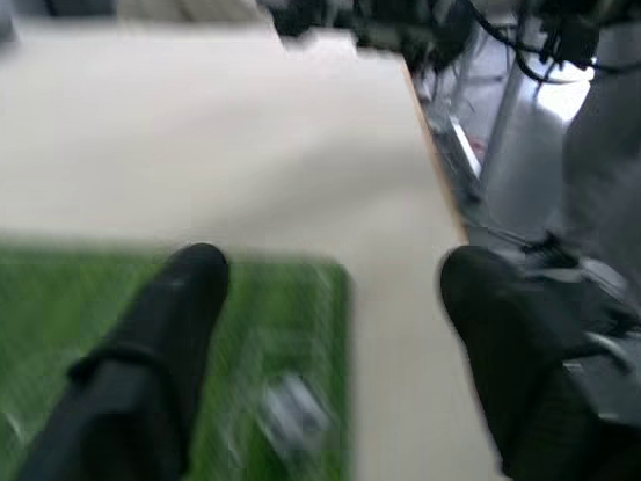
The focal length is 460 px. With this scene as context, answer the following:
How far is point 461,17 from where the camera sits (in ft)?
0.972

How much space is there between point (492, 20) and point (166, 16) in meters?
0.721

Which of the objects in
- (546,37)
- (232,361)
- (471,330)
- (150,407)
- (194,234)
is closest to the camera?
(150,407)

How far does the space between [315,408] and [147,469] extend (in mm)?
98

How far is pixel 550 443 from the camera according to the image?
69mm

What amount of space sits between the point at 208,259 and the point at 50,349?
12.9 cm

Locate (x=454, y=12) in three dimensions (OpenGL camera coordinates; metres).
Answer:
(0.085, 0.145, -0.294)

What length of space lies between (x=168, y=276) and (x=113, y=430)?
1.10 inches

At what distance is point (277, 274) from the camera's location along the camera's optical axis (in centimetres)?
22.0

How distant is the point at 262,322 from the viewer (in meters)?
0.193

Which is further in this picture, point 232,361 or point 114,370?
point 232,361

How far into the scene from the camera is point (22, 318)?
19.3 cm

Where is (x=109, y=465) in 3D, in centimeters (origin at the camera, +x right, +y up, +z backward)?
(-3.0, -3.2, -6.3)

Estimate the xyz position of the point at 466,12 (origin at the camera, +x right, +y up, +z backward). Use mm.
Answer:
(94, 147, -297)

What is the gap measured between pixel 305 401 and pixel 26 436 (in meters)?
0.096

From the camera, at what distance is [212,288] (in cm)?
9.1

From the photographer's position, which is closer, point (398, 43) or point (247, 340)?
point (247, 340)

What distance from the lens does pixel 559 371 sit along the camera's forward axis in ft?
0.222

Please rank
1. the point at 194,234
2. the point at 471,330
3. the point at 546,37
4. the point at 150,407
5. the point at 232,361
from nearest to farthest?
the point at 150,407
the point at 471,330
the point at 232,361
the point at 194,234
the point at 546,37

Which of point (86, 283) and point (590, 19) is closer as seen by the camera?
point (86, 283)

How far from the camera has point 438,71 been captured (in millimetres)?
326

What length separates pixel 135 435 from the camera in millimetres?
65

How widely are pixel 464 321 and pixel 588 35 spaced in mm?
337
